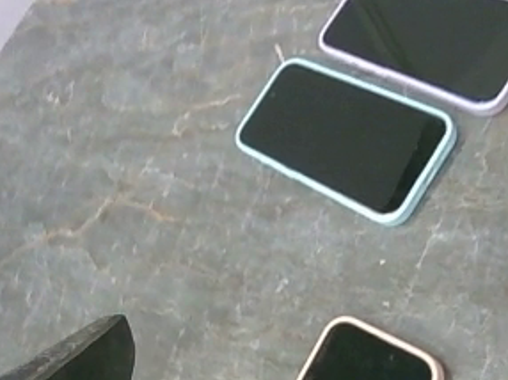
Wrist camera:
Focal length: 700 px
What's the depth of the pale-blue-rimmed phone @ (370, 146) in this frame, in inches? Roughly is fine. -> 17 in.
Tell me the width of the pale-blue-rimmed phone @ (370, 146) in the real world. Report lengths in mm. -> 76 mm.
